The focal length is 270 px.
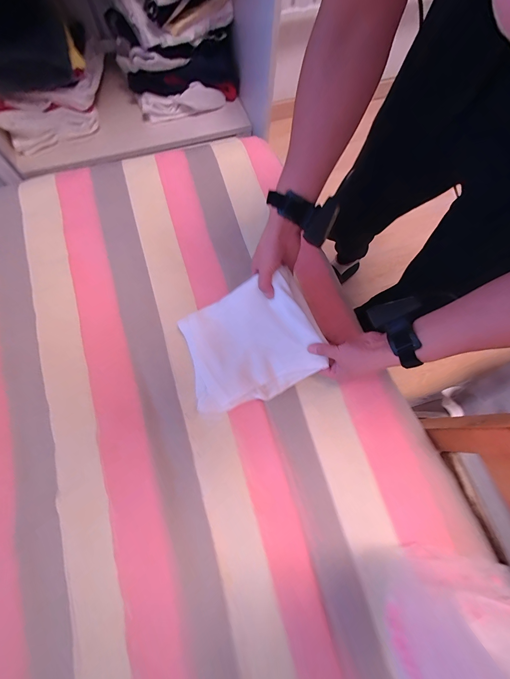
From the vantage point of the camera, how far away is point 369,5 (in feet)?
0.885

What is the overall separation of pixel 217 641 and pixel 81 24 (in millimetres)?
1606

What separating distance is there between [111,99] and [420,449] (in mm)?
1313

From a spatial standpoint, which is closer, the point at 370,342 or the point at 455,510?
the point at 370,342

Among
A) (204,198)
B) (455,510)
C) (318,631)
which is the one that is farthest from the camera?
(204,198)

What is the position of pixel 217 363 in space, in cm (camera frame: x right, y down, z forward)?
(-6.9, 4.5, 50.5)

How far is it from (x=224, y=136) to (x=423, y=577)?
1.141 m

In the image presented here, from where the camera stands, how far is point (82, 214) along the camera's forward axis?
58.8 cm

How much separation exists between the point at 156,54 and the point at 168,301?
27.11 inches

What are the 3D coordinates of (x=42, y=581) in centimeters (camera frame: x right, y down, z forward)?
(-32.2, 36.6, 41.0)

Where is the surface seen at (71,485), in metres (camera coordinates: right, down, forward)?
(-0.315, 0.251, 0.465)

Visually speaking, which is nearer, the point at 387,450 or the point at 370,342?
the point at 370,342

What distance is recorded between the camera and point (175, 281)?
0.624 metres

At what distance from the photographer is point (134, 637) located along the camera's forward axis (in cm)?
41.4

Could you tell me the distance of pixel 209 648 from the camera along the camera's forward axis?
41.6 cm

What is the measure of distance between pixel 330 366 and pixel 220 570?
0.391m

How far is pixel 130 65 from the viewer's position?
0.793m

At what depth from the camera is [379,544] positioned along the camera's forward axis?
1.455ft

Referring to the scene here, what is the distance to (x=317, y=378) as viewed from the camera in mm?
543

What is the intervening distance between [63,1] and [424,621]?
62.69 inches

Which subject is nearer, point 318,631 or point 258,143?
point 318,631

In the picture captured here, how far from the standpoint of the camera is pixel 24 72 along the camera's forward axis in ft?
2.361

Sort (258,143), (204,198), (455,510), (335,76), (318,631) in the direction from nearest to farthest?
(335,76)
(318,631)
(455,510)
(204,198)
(258,143)
